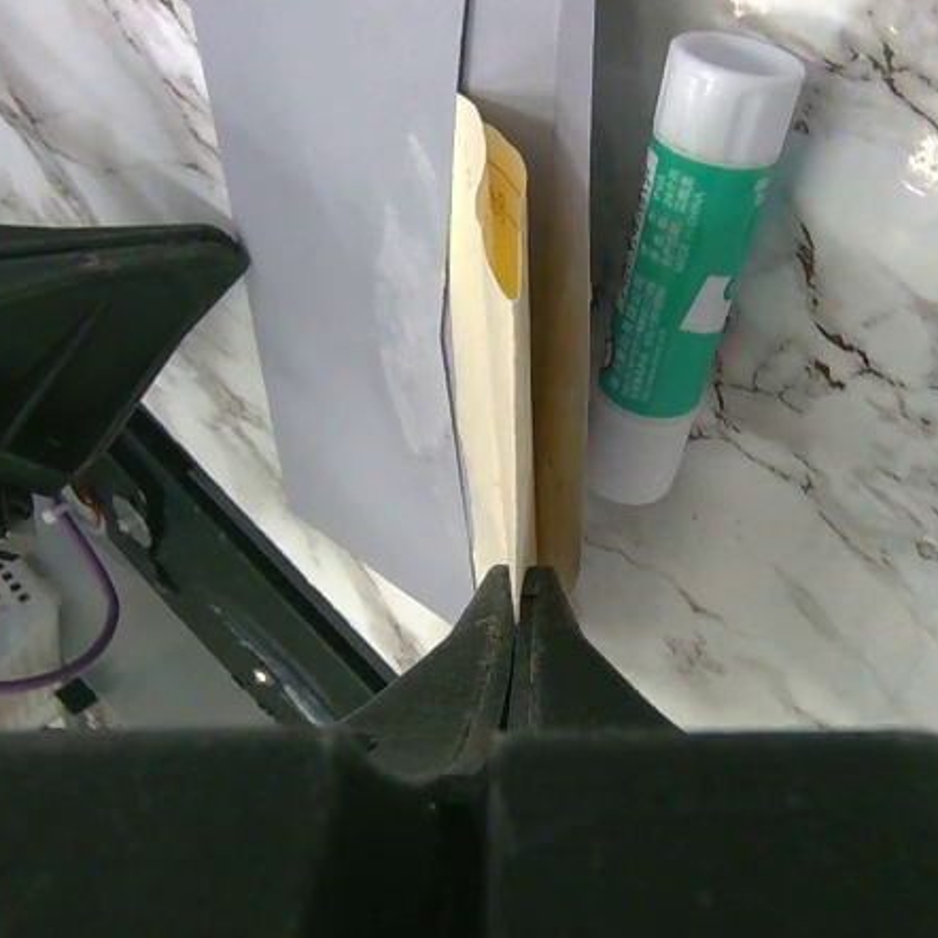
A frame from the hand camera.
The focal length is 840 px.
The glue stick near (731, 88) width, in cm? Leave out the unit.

1.7

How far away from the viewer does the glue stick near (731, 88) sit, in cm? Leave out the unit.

11.0

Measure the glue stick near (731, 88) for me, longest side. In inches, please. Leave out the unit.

3.4

